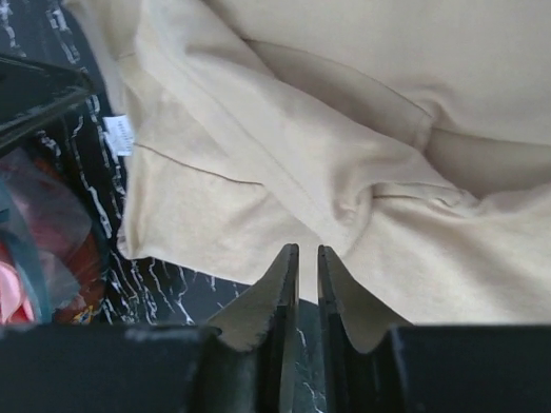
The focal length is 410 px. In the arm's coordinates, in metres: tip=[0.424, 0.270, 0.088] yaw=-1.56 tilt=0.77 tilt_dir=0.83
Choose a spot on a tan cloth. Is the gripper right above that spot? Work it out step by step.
Tan cloth: pixel (292, 80)
Going straight down, the gripper lands at: (388, 198)
Offset right in the image ≈ -0.057 m
Offset up in the image ≈ 0.053 m
Image right, in the arm's axes = (cos(yaw), sin(yaw)) = (cos(-1.56), sin(-1.56)) = (0.011, -1.000)
Image up, in the arm's axes = (-sin(yaw), cos(yaw)) = (1.000, 0.011)
Move = offset right × image right + offset up × image up = -0.057 × (0.011, -1.000) + 0.053 × (1.000, 0.011) = (0.052, 0.058) m
Target = tip + move = (0.424, 0.270) + (0.052, 0.058) = (0.476, 0.328) m
Length of the move = √(0.052² + 0.058²) = 0.078 m
Lined up (within 0.02 m)? 0.078 ≥ 0.02, so no
